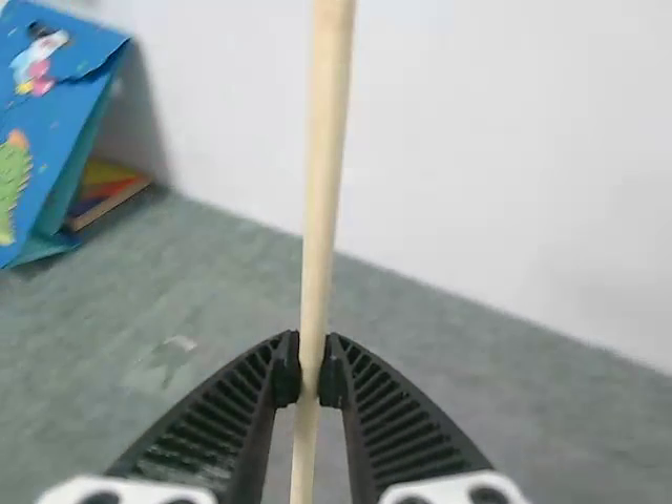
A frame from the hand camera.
<question>Tell me how far into the scene the blue paper bag at pixel (47, 126) sits, measured from the camera.</question>
<answer>Roughly 47.5 cm.</answer>
<question>How far apart, point to point, are the spot at pixel (609, 392) and the blue paper bag at pixel (47, 126)?</question>
<answer>Roughly 57.8 cm.</answer>
<question>does the spot at pixel (22, 366) sit further than 80 cm away from the lens
Write 1 for yes and 0 for no.</question>
<answer>0</answer>
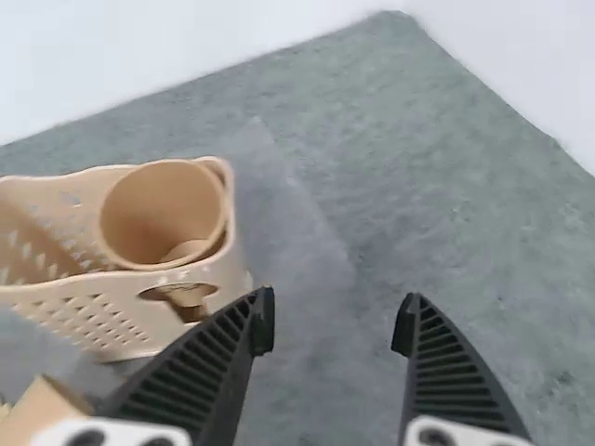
<question>Tell me how far into the scene the basket at pixel (85, 306) sits, measured from the camera.</question>
<answer>Roughly 25.9 cm.</answer>
<question>How far apart, point to point, are the spot at pixel (223, 25) and the basket at pixel (85, 306)?</question>
<answer>Roughly 39.3 cm.</answer>
<question>does the spot at pixel (427, 389) sit further than 20 cm away from the lens
Write 1 for yes and 0 for no.</question>
<answer>0</answer>
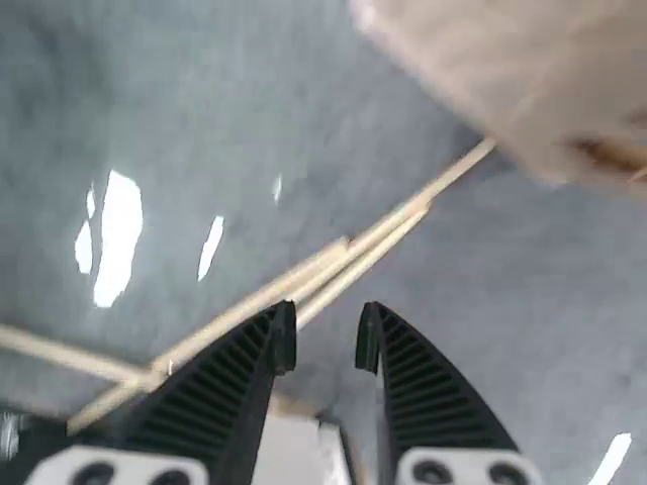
<question>Tell me how far into the scene the basket at pixel (526, 82) sits, measured from the camera.</question>
<answer>Roughly 15.0 cm.</answer>
<question>How far apart, point to point, are the basket at pixel (526, 82) and the spot at pixel (224, 30)?</question>
<answer>Roughly 13.4 cm.</answer>
<question>does the spot at pixel (118, 74) sit further than 40 cm away from the lens
Write 1 for yes and 0 for no.</question>
<answer>0</answer>
